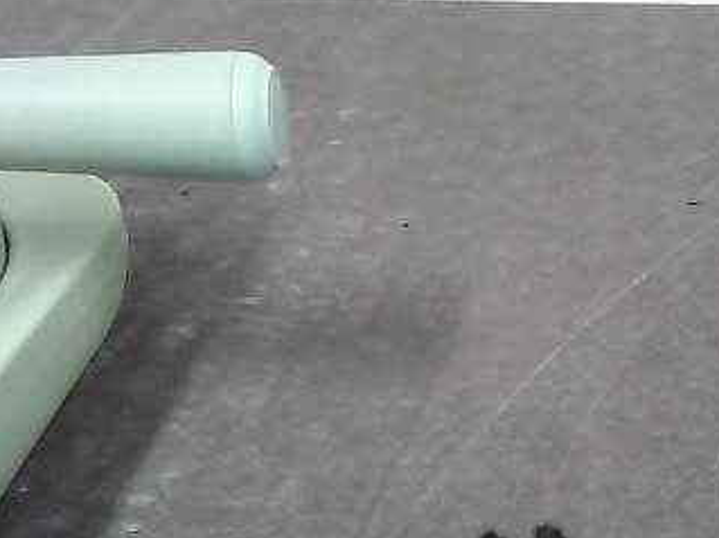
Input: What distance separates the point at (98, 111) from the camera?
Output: approximately 10in
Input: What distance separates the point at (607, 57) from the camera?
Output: approximately 23in
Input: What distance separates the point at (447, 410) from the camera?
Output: approximately 13in
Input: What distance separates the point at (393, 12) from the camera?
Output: approximately 27in
